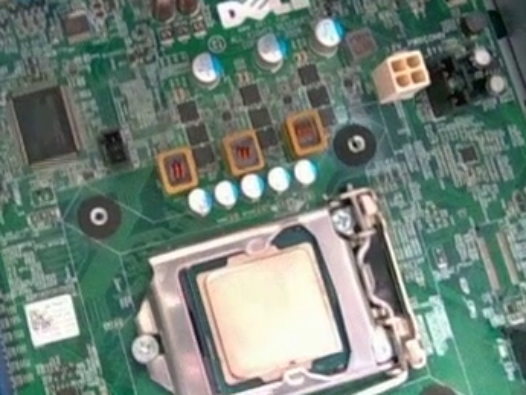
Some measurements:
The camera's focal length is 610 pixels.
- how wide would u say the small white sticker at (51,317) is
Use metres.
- 0.013 metres
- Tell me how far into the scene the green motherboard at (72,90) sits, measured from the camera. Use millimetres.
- 172 millimetres
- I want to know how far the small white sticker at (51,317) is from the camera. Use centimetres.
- 16.5 centimetres
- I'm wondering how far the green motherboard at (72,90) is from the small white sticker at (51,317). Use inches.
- 2.5 inches
